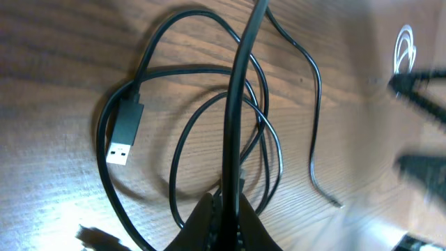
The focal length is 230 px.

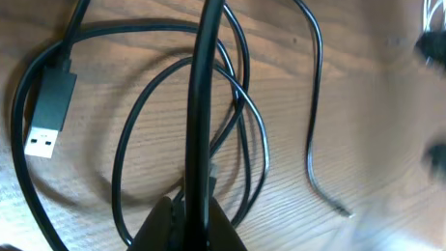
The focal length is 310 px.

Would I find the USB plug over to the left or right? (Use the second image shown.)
left
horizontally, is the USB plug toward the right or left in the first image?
left
